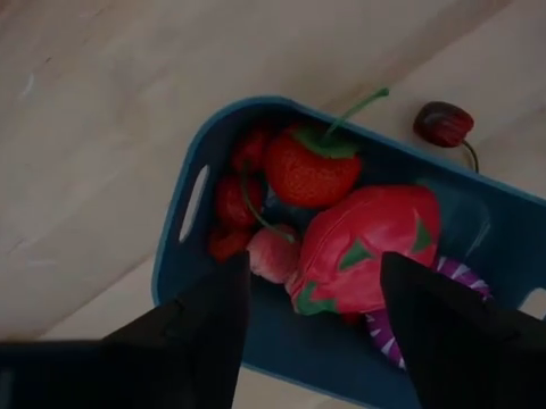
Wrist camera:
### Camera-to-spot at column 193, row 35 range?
~0.168 m

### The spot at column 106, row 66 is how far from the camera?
~0.176 m

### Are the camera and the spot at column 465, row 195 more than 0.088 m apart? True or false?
true

